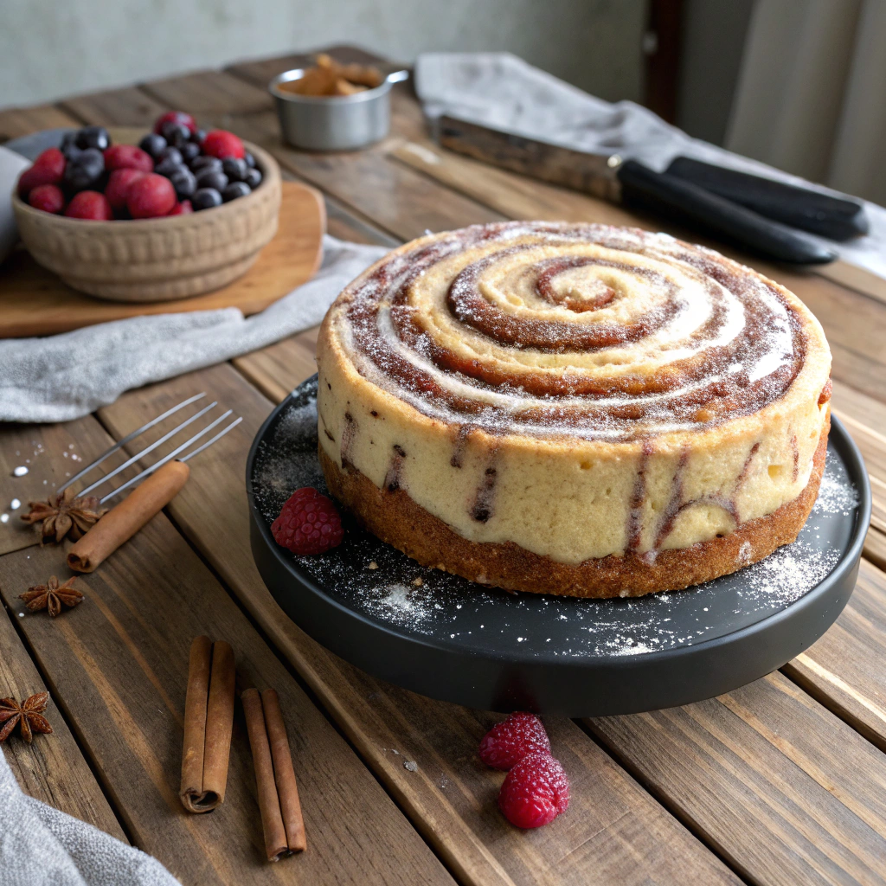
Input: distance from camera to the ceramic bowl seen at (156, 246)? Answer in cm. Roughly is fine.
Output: 78
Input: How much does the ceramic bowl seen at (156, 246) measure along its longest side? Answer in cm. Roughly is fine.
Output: 14
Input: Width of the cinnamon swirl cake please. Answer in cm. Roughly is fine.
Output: 21
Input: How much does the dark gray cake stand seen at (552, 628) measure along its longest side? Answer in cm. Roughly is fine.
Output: 23
